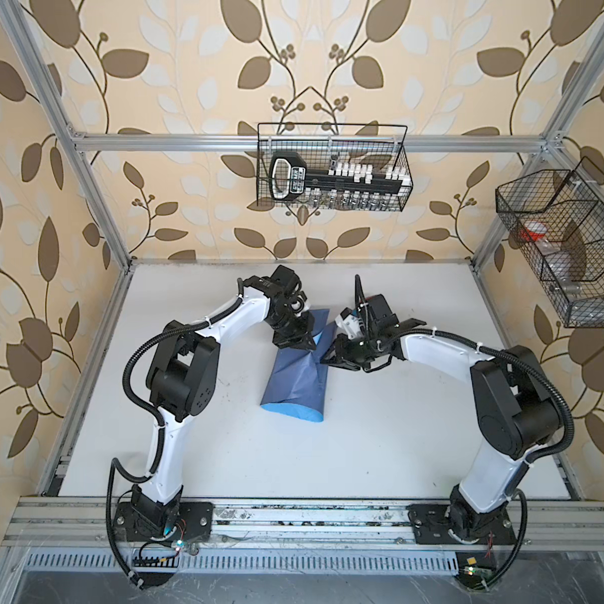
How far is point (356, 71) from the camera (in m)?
0.823
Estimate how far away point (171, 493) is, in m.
0.649
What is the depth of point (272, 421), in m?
0.883
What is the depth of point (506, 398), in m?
0.492
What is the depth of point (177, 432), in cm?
58.3
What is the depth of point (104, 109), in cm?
88.9
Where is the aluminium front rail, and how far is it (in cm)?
(36, 523), 76.4 cm
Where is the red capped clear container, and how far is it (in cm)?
(534, 230), 82.0 cm
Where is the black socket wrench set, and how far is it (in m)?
(344, 185), 0.847 m
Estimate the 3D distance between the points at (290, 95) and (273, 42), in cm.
11.1
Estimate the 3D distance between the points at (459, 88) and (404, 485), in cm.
89.8
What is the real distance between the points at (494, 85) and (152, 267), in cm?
105.0
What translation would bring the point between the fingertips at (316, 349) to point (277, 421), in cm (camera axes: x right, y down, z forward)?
-9.8, 16.7, -3.4
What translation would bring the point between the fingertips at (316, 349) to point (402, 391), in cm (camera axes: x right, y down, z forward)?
21.1, 10.4, -0.4
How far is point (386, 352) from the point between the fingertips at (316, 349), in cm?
23.8
